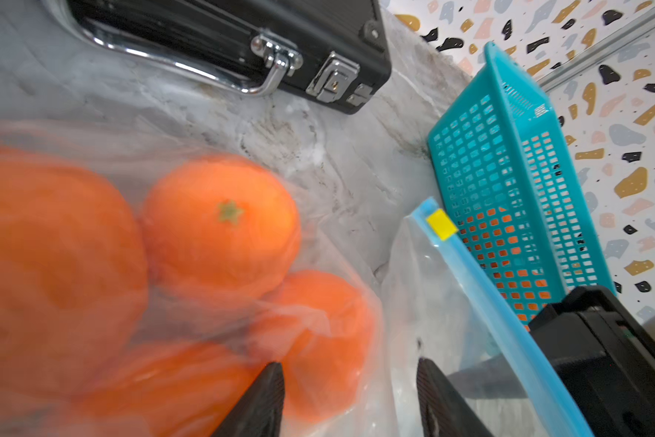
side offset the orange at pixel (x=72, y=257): left by 10 centimetres
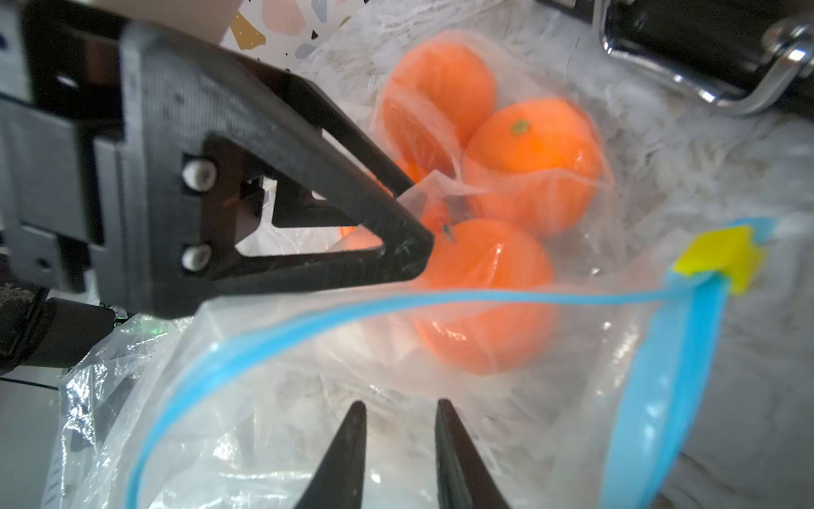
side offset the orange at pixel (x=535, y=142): right by 7 centimetres
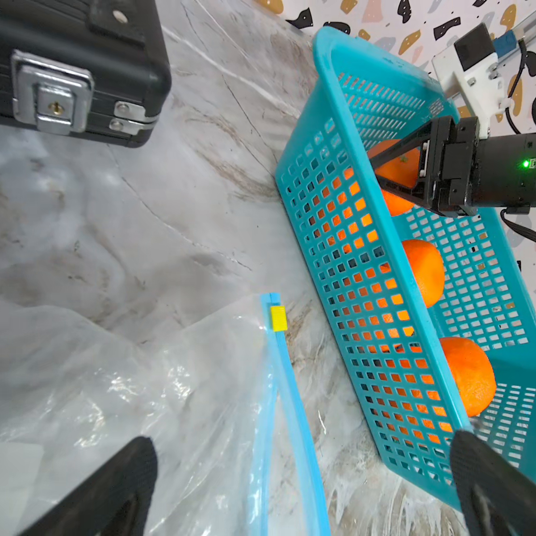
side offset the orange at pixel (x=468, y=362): right by 15 centimetres
